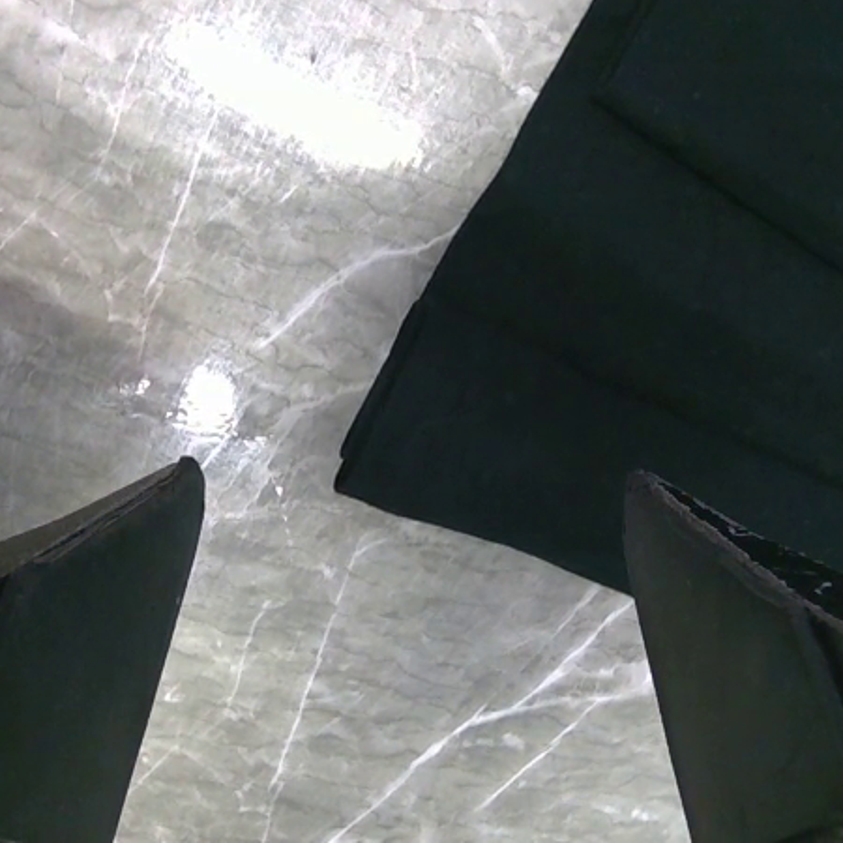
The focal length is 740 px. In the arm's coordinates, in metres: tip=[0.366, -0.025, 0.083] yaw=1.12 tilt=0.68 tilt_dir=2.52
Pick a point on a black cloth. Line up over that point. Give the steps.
Black cloth: at (744, 270)
Spot straight below the gripper: (390, 408)
Gap right in the picture ≈ 0.105 m
Gap up in the picture ≈ 0.041 m
Picture right, in the arm's axes = (cos(yaw), sin(yaw)) = (cos(1.12), sin(1.12)) = (0.436, 0.900)
Picture up, in the arm's axes = (-sin(yaw), cos(yaw)) = (-0.900, 0.436)
Move = gap right × picture right + gap up × picture up = 0.105 × (0.436, 0.900) + 0.041 × (-0.900, 0.436) = (0.009, 0.112) m
Goal = tip + move = (0.366, -0.025) + (0.009, 0.112) = (0.375, 0.087) m
Length of the move = √(0.009² + 0.112²) = 0.112 m
Lined up before moving (within 0.02 m)? 0.112 ≥ 0.02, so no
